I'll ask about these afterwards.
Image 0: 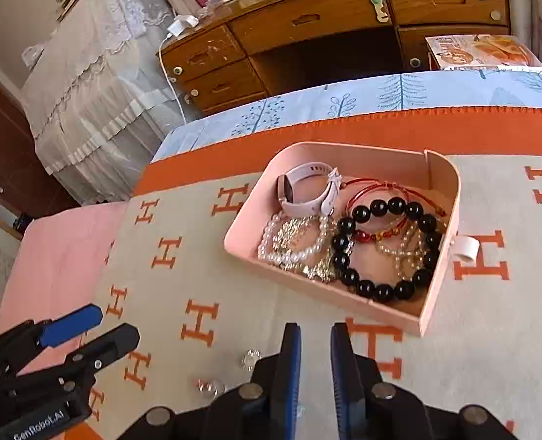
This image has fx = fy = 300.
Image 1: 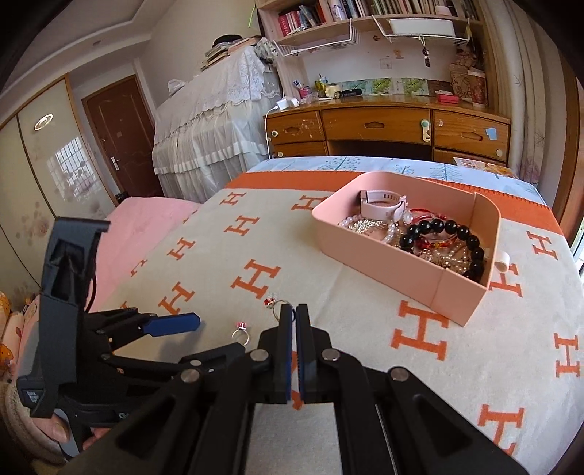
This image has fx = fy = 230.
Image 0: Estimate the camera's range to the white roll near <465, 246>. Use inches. 6.9 inches
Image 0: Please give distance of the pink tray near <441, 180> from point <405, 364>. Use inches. 6.0 inches
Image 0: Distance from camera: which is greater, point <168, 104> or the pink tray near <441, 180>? point <168, 104>
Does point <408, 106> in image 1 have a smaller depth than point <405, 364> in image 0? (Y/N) N
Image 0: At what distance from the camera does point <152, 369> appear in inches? 11.4 inches
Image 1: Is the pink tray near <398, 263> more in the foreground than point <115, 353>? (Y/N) Y
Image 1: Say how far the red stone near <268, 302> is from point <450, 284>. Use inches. 6.3 inches
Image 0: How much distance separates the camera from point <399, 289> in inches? 7.9 inches
